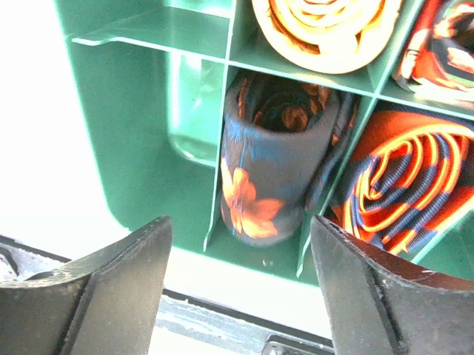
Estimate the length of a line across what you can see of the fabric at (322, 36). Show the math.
Real size ~ 4.5 cm
Edge pixels: (265, 36), (389, 36)
Size in pixels = 389 - 265 = 124 px
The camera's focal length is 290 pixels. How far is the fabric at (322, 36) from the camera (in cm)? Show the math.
Depth = focal length * real size / size in pixels = 290 * 4.5 / 124 = 10.5 cm
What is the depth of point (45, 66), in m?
0.217
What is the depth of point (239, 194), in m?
0.141
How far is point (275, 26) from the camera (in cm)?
11.0
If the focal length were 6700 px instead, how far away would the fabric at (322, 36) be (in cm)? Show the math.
Depth = focal length * real size / size in pixels = 6700 * 4.5 / 124 = 243.1 cm
